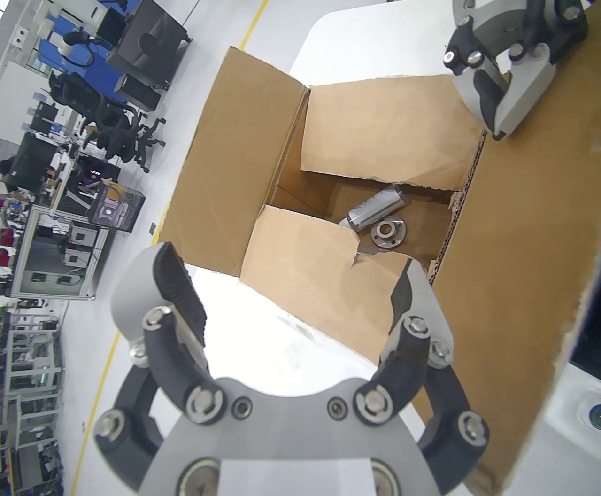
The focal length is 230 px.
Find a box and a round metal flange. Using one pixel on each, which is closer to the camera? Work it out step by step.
Box: pixel (504, 221), depth ≈ 15.6 cm
Round metal flange: pixel (389, 233), depth ≈ 37.2 cm
Comparison: 15.6 < 37.2
Closer to the camera: box
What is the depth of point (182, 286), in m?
0.10
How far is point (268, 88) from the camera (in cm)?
29.2
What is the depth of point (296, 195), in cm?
35.9
